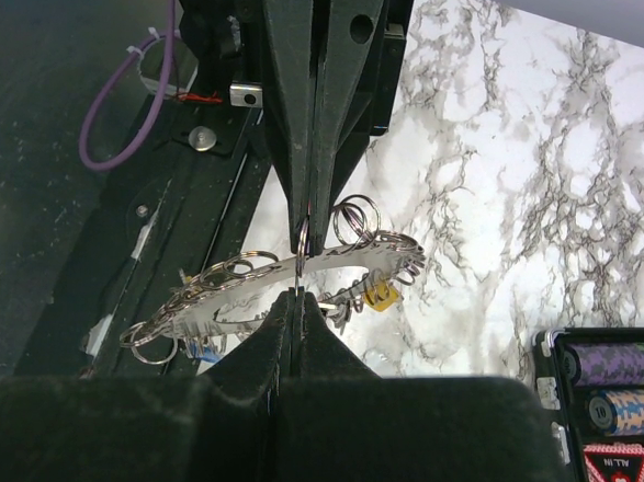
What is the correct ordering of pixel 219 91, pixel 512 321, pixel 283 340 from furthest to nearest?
pixel 219 91, pixel 512 321, pixel 283 340

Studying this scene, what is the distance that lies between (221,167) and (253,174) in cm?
3.6

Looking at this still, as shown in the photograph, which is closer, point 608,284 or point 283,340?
point 283,340

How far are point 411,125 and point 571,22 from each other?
1.056 feet

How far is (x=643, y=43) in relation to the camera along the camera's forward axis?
616 mm

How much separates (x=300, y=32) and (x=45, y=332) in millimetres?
377

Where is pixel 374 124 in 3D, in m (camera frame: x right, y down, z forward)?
(0.025, -0.057, 0.209)

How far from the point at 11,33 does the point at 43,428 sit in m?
0.62

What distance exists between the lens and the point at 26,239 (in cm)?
41.3

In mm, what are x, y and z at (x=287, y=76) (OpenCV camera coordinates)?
(-12, -59, 153)

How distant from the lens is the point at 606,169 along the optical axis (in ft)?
1.72

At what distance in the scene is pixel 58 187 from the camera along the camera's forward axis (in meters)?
0.43

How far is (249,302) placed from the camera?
40.8cm

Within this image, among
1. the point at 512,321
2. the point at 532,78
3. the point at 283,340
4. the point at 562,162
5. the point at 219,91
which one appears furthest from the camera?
the point at 532,78

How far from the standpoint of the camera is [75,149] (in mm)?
448

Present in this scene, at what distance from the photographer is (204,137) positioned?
1.523 ft

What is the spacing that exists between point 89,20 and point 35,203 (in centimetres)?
23.7

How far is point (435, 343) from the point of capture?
0.43 metres

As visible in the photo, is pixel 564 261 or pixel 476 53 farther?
pixel 476 53

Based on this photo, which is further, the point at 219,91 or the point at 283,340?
the point at 219,91

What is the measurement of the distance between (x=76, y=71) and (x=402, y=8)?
1.445 ft

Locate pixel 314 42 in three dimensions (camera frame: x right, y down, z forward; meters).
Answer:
(-0.003, -0.072, 0.156)

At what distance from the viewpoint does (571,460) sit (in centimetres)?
37.4
